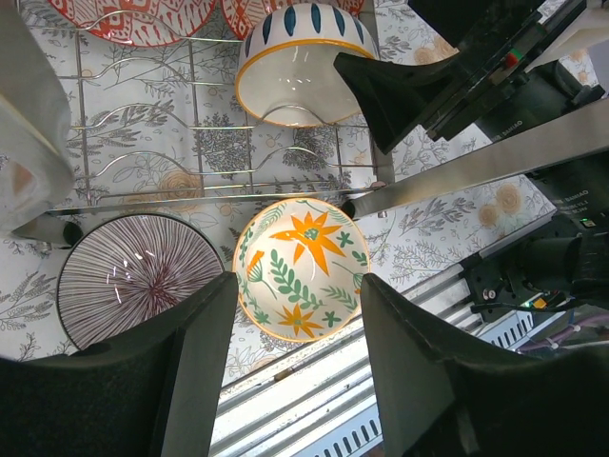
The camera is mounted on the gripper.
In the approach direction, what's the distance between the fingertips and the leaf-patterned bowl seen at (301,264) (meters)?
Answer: 0.126 m in the pointing direction.
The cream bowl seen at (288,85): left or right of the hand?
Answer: The answer is left.
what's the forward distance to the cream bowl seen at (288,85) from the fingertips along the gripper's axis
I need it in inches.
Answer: Around 8.3 in forward.
